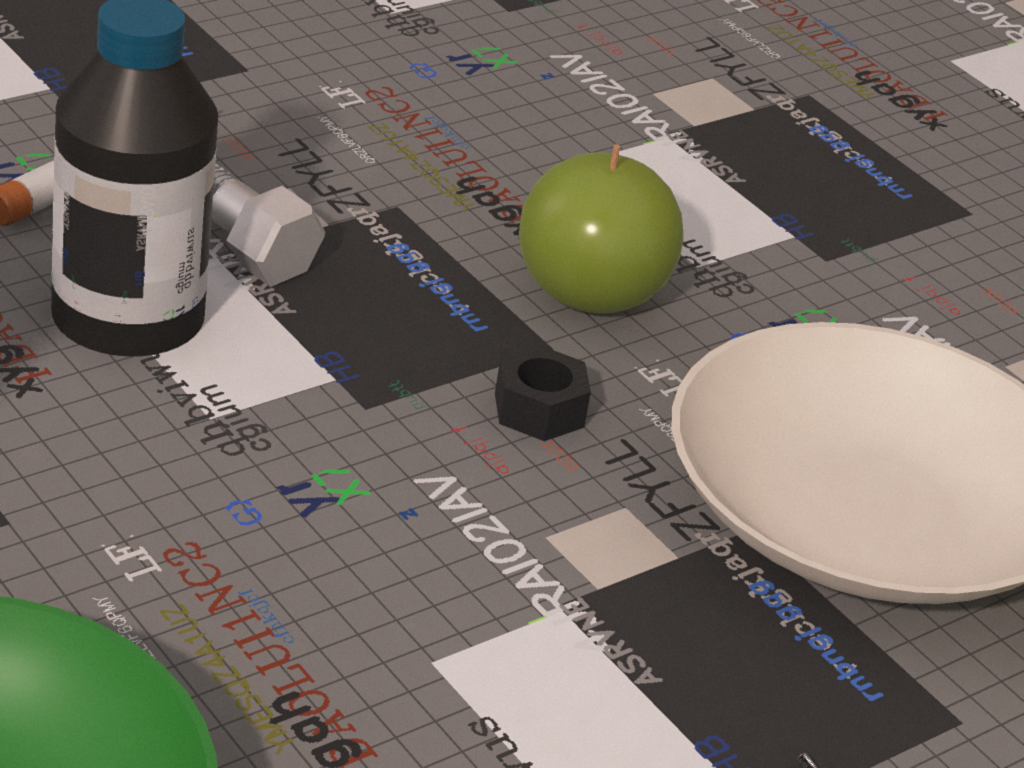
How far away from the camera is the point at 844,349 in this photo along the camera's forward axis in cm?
93.2

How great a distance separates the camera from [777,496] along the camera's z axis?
0.887 metres

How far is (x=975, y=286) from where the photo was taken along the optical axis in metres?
1.024

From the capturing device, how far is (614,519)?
0.871 metres

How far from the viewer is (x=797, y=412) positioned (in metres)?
0.921

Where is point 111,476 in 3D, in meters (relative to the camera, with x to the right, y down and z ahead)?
(-0.139, 0.032, 0.854)

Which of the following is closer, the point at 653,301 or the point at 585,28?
the point at 653,301

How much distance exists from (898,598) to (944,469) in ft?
0.350

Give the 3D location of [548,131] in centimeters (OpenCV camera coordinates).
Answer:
(1.6, -11.1, 108.0)

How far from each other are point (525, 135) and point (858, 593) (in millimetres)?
328

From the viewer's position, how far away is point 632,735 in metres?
0.785

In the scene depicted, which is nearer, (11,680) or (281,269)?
(11,680)

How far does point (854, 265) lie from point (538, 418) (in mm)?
195

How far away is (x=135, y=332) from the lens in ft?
2.966

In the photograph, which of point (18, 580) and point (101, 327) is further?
point (101, 327)

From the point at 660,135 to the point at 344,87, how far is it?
142mm

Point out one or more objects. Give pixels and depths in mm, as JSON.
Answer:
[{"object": "bolt", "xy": [266, 228], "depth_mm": 941}, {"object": "bottle", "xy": [133, 188], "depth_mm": 866}]

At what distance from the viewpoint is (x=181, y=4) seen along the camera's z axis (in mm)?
1129
